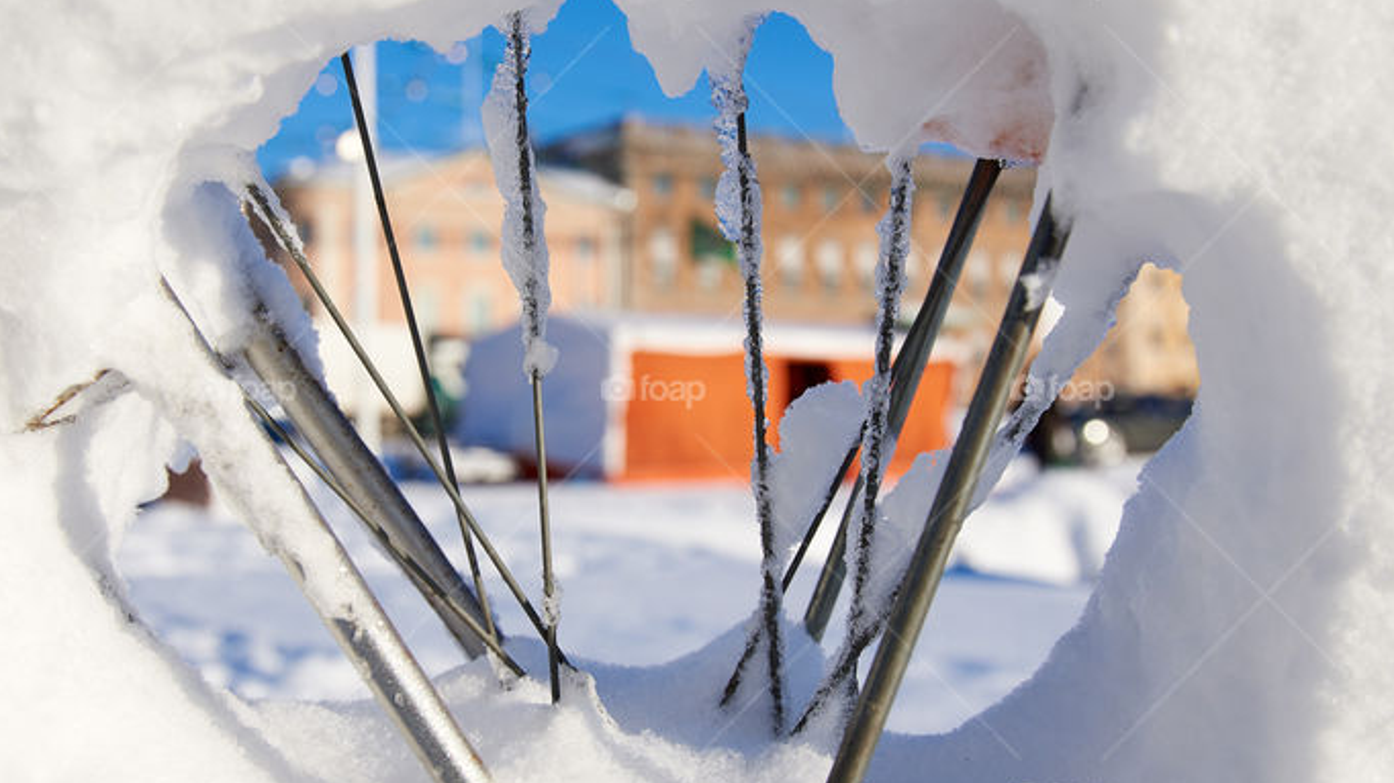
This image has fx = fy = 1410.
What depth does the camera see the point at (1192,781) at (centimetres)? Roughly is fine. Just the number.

28

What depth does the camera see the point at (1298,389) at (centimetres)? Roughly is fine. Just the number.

26

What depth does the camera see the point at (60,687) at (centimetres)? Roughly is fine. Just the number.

28

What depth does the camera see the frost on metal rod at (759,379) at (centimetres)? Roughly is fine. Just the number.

35

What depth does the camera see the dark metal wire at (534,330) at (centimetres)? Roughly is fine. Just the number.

35

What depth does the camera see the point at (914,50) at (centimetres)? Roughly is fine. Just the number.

30

